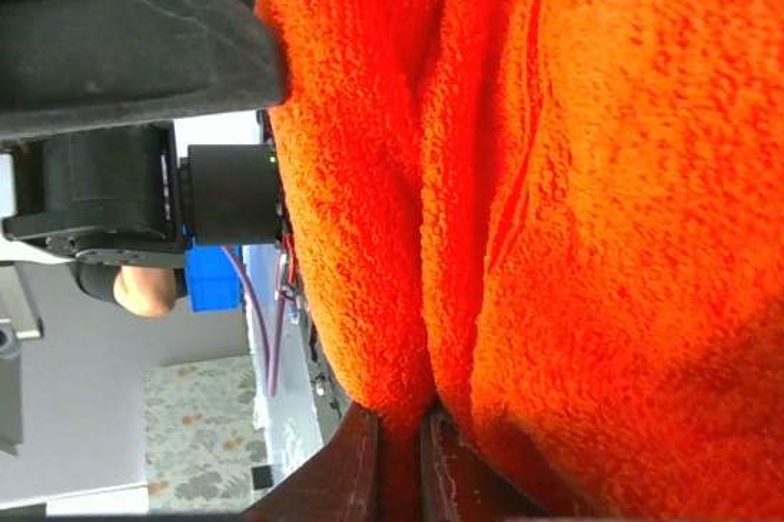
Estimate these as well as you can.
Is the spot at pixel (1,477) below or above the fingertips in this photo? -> below
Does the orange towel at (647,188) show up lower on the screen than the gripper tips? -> no
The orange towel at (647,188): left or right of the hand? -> right
